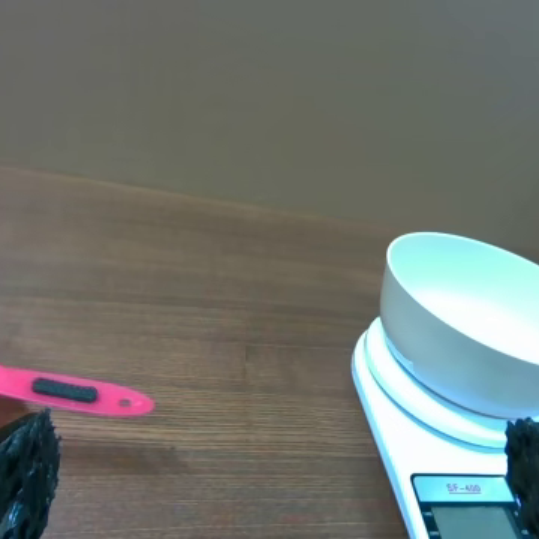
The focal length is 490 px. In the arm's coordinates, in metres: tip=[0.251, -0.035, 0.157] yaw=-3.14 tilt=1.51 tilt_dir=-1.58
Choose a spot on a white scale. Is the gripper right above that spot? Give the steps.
White scale: at (440, 442)
Going straight down, the gripper lands: below the image
Error right in the image: about 0.132 m
Error up in the image: about 0.153 m
Image right, in the arm's axes = (cos(yaw), sin(yaw)) = (cos(-3.14), sin(-3.14)) = (-1.000, -0.002)
Image up, in the arm's axes = (-sin(yaw), cos(yaw)) = (0.002, -1.000)
Move = error right * image right + error up * image up = 0.132 * (-1.000, -0.002) + 0.153 * (0.002, -1.000) = (-0.132, -0.153) m
Goal = tip + move = (0.251, -0.035) + (-0.132, -0.153) = (0.119, -0.188) m
Distance to move = sqrt((-0.132)^2 + (-0.153)^2) = 0.202 m
Lined up (within 0.02 m)? 0.202 >= 0.02, so no
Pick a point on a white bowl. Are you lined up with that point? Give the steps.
White bowl: at (448, 297)
Going straight down, the gripper lands: below the image
Error right in the image: about 0.160 m
Error up in the image: about 0.284 m
Image right, in the arm's axes = (cos(yaw), sin(yaw)) = (cos(-3.14), sin(-3.14)) = (-1.000, -0.002)
Image up, in the arm's axes = (-sin(yaw), cos(yaw)) = (0.002, -1.000)
Move = error right * image right + error up * image up = 0.160 * (-1.000, -0.002) + 0.284 * (0.002, -1.000) = (-0.159, -0.284) m
Goal = tip + move = (0.251, -0.035) + (-0.159, -0.284) = (0.092, -0.319) m
Distance to move = sqrt((-0.159)^2 + (-0.284)^2) = 0.325 m
Lined up (within 0.02 m)? 0.325 >= 0.02, so no
